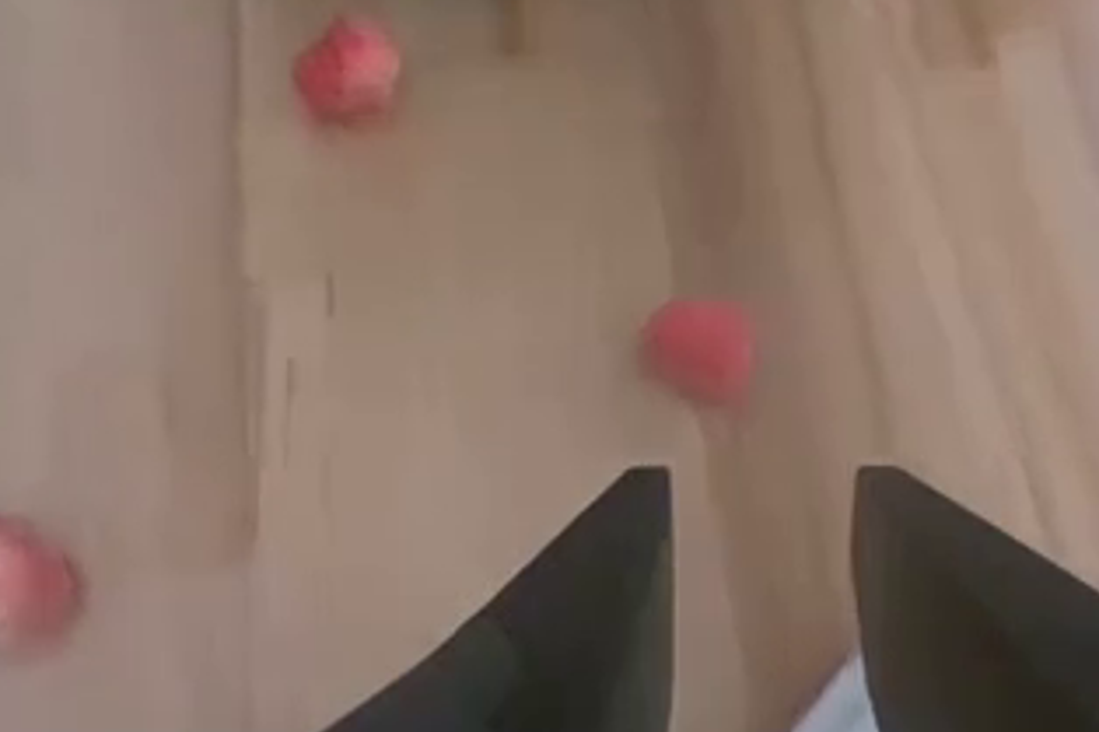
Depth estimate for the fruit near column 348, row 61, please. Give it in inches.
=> 11.6 in
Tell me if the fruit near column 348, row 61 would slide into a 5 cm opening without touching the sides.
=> yes
